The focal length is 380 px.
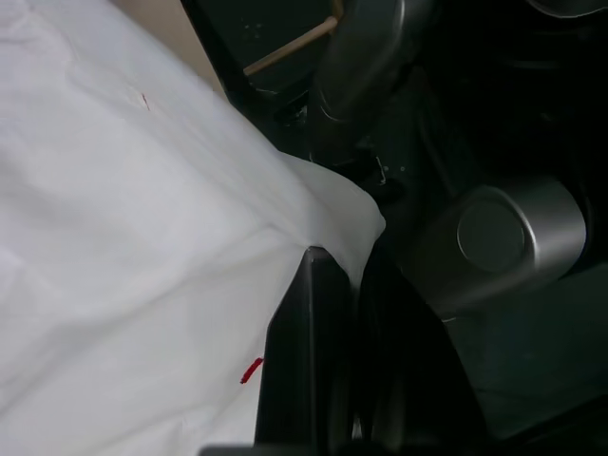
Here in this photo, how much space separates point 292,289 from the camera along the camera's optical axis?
0.257 feet

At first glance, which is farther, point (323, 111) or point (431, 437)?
point (323, 111)

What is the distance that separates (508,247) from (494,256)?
0.051ft

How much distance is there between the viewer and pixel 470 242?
1.048 feet

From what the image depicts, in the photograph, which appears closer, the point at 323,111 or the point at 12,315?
the point at 12,315

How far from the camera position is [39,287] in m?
0.180

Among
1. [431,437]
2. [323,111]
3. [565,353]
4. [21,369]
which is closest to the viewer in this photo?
[431,437]

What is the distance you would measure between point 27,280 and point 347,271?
178 mm

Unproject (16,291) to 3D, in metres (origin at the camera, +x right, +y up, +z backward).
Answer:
(-0.140, -0.031, -0.180)

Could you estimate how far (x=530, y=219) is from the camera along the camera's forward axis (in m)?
0.277

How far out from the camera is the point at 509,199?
0.286 m

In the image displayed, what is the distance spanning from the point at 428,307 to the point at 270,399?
0.034 meters

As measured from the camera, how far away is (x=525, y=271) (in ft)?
0.945

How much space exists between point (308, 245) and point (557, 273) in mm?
283

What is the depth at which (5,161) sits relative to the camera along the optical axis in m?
0.194

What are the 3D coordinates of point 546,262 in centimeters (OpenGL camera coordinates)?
(18.6, -2.6, -27.9)

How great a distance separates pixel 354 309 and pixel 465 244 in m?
0.282

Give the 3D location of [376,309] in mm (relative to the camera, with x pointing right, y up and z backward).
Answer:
(14, -15, -68)

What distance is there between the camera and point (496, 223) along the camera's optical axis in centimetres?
29.6

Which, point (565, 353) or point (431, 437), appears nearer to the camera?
point (431, 437)

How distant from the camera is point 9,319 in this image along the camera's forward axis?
0.584 ft

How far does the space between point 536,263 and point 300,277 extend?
27.0cm

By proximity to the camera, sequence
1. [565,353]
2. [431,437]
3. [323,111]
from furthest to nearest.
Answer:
[565,353]
[323,111]
[431,437]
